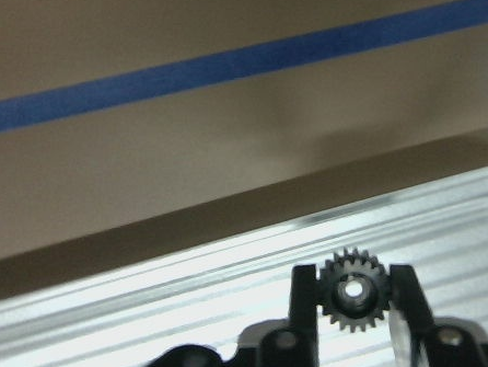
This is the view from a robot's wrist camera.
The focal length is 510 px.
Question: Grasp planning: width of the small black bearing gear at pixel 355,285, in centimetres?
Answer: Maybe 2 centimetres.

